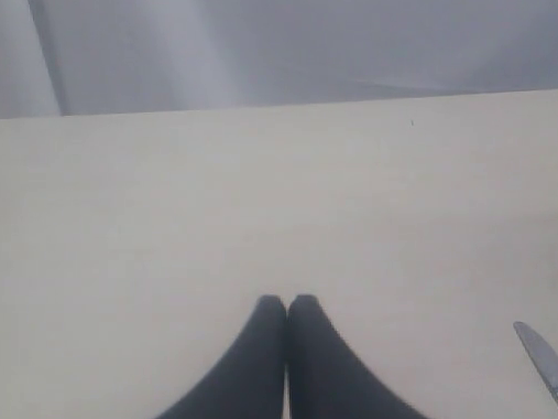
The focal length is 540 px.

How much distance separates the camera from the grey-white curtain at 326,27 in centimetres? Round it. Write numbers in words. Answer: Seventy-seven centimetres.
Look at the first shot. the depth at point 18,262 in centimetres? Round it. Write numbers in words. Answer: Forty-two centimetres.
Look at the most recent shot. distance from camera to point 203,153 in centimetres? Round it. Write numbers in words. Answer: Fifty-six centimetres.
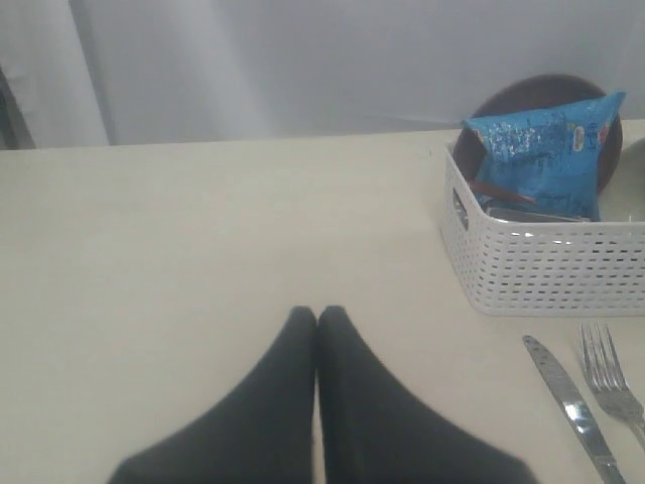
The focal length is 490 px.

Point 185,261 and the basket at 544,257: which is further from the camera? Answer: Point 185,261.
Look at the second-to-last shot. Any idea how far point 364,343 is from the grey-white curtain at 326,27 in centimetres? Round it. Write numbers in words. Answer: Fifty-four centimetres.
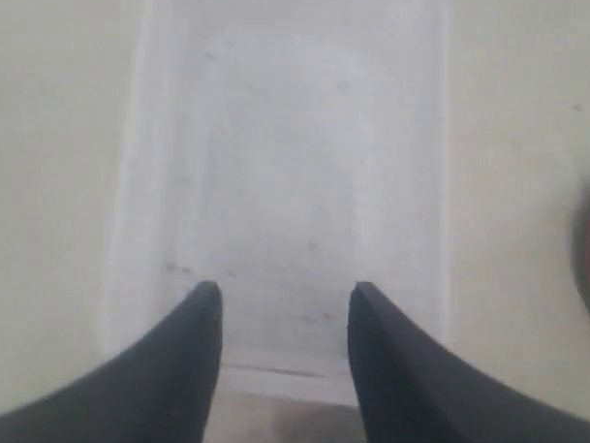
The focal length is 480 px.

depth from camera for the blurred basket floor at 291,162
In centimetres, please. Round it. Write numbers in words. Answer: Thirty-three centimetres.
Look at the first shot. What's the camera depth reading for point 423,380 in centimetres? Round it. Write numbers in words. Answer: Thirty-three centimetres.
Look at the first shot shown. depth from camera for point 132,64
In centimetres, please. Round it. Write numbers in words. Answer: Seventy-five centimetres.
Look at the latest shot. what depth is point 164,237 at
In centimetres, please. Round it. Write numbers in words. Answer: Thirty-two centimetres.
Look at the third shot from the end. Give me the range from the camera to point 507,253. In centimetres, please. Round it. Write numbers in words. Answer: Forty-three centimetres.
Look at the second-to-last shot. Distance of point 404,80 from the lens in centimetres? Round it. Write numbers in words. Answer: Eighty centimetres.
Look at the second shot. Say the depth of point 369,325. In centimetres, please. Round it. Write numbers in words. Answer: Thirty-eight centimetres.
